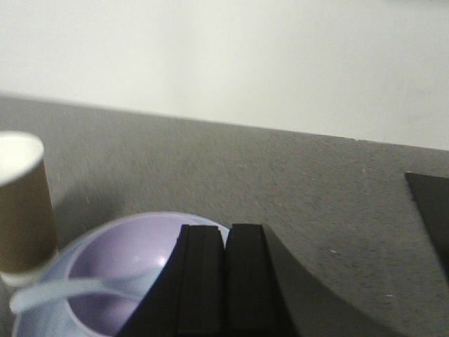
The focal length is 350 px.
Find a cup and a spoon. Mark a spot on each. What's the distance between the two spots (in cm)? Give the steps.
Cup: at (27, 225), depth: about 32.6 cm
Spoon: at (131, 287), depth: about 32.8 cm
Difference across the image: about 11.3 cm
Depth difference = 32.8 - 32.6 = 0.2 cm
Total distance = sqrt(difference across the image^2 + depth difference^2) = sqrt(11.3^2 + 0.2^2) = 11.3 cm
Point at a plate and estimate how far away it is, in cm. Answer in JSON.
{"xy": [49, 319], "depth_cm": 30.9}
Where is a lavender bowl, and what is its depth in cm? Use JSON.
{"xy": [130, 245], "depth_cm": 35.2}
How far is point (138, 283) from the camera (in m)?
0.34
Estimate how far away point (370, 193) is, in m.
0.49
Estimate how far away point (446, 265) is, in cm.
37.5
